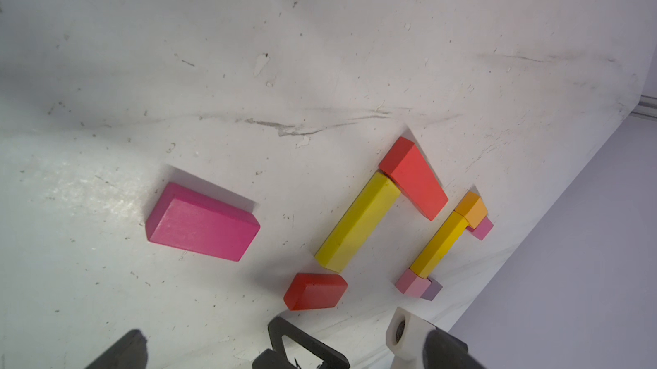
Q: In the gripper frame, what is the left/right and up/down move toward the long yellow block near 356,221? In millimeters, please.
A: It's 57 mm to the right and 40 mm down.
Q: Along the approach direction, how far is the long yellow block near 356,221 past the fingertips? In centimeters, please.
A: Roughly 13.3 cm ahead of the tips.
